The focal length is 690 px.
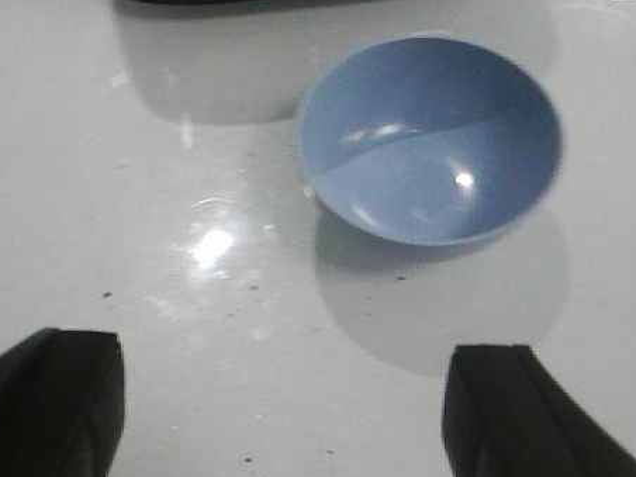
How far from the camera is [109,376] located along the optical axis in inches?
4.01

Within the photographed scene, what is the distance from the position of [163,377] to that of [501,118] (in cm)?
23.0

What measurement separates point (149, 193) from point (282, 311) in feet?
0.364

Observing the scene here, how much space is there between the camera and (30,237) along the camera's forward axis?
0.390 metres

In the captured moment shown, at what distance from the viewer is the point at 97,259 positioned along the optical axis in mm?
381

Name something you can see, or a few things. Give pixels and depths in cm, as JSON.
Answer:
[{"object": "blue bowl", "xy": [429, 138], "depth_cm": 41.0}]

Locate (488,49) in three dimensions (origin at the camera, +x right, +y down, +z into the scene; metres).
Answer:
(0.093, -0.103, 0.379)

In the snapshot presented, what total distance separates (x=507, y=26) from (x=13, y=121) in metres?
0.332

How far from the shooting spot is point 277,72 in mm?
454

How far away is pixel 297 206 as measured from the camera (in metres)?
0.399

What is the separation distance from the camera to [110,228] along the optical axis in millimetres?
392

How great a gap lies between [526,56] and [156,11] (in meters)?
0.256

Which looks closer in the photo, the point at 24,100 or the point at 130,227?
the point at 130,227

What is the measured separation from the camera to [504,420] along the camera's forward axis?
92 mm

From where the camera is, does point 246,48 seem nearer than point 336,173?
No

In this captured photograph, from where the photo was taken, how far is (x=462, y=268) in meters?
0.377

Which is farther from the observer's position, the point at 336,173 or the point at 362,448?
the point at 336,173

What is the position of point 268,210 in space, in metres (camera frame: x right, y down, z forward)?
(-0.029, -0.016, 0.397)
